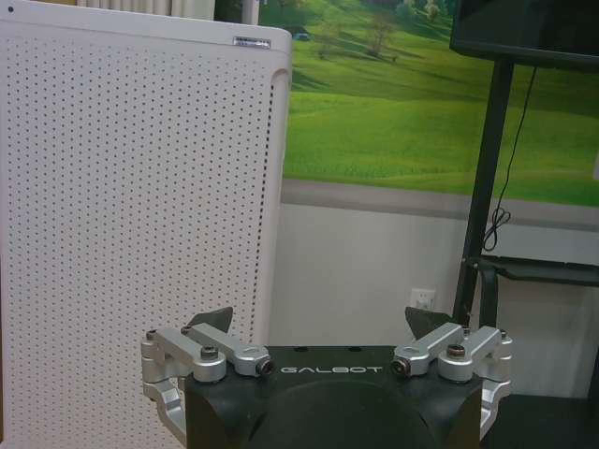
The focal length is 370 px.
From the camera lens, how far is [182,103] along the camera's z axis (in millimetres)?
701

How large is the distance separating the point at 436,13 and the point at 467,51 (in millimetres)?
309

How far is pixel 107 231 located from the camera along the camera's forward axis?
73.8 centimetres

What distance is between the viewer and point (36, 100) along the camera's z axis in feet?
2.29

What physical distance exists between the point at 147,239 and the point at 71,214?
158 millimetres

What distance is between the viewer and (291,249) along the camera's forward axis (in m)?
1.29

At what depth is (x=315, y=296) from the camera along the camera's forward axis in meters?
1.31

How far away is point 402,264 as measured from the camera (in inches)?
50.86

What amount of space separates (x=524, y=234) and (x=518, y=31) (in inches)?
26.12

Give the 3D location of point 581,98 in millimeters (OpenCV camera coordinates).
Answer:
(922, -436, 1201)

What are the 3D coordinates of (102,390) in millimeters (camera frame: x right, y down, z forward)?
(-430, 346, 791)

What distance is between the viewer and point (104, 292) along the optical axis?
758mm

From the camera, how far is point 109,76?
69.2 cm

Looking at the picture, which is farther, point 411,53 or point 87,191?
point 411,53

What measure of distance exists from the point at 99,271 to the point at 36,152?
262mm

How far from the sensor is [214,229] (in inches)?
29.08

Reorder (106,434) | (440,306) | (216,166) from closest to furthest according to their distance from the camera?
(216,166)
(106,434)
(440,306)

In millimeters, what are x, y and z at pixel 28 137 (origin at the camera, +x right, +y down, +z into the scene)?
(-529, -182, 708)

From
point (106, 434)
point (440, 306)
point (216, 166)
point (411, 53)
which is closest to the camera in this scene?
point (216, 166)

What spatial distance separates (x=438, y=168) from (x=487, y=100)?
10.56 inches

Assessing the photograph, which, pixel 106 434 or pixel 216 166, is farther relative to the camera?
pixel 106 434

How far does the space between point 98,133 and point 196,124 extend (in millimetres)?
190

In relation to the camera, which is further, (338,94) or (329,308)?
(329,308)
